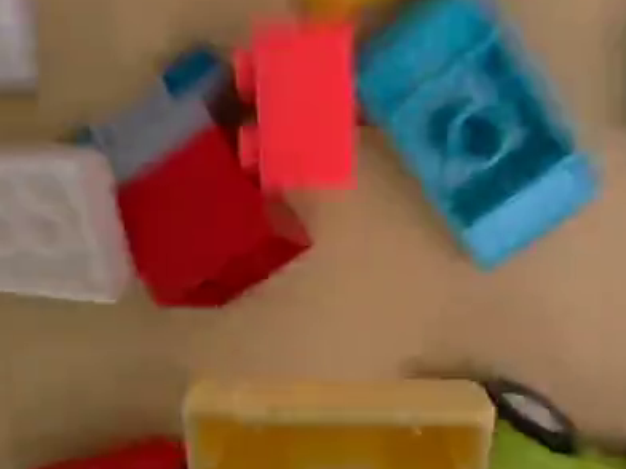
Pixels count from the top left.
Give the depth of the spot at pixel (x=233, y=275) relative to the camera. It's 14.2cm away.
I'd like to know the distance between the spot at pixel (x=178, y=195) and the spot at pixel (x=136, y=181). Roughly 1.0cm.
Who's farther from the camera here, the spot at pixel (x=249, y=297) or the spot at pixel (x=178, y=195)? The spot at pixel (x=249, y=297) is further away.
